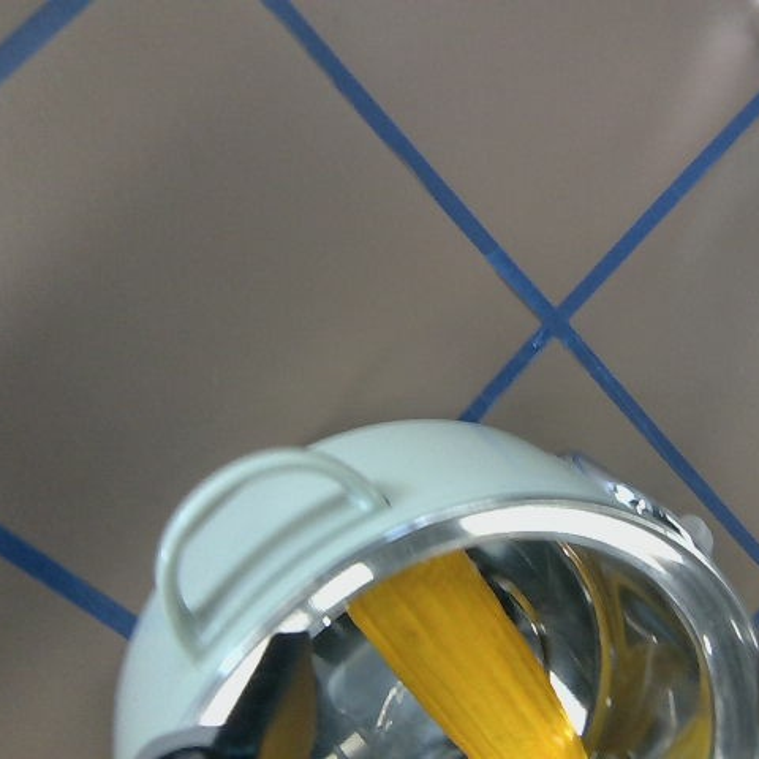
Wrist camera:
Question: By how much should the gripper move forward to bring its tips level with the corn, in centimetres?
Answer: The along-axis distance from the fingertips to the corn works out to 11 centimetres.

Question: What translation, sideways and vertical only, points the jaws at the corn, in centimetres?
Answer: The sideways and vertical offset from the gripper's axis to the corn is 2 centimetres to the left and 6 centimetres down.

